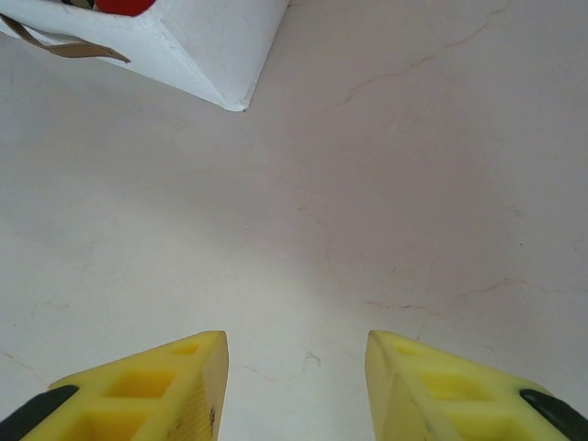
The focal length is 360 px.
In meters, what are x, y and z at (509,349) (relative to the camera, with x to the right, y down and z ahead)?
(0.121, 0.072, 0.200)

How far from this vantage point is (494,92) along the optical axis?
0.241m

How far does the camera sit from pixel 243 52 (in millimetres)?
266

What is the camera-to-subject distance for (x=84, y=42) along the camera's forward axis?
27.1 centimetres

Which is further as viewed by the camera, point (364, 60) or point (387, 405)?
point (364, 60)

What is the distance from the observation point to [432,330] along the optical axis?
0.213 metres

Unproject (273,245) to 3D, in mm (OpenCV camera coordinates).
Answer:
(-13, 18, 254)

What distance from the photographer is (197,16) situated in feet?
0.704

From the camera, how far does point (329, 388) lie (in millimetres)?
219

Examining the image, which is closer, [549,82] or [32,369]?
[549,82]

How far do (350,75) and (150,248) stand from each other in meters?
0.204

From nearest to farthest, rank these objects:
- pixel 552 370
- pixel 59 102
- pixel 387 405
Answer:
pixel 387 405 → pixel 552 370 → pixel 59 102

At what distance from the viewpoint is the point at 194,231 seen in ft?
0.901

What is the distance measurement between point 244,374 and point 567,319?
19.2 centimetres

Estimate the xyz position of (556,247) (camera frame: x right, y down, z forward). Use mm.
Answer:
(153, 16, 207)

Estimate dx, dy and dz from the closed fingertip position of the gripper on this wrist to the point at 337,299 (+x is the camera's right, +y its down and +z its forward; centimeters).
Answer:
(2.8, 1.7, 13.8)

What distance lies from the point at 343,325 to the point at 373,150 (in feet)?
0.397

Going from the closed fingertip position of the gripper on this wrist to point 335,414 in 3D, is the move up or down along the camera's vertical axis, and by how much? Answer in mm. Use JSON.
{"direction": "down", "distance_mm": 82}

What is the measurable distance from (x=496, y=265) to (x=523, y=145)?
3.12 inches

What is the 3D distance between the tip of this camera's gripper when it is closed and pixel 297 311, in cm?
14.6

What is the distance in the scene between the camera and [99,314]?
27.7 cm

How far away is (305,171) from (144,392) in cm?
20.7

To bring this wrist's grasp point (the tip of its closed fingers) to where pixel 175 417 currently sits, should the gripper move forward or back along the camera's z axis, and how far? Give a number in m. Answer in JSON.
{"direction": "back", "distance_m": 0.037}

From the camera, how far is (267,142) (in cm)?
27.8

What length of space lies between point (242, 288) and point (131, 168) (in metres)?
0.149

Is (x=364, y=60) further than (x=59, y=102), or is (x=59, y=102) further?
(x=59, y=102)

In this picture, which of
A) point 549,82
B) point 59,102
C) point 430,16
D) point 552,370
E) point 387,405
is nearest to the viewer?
point 387,405
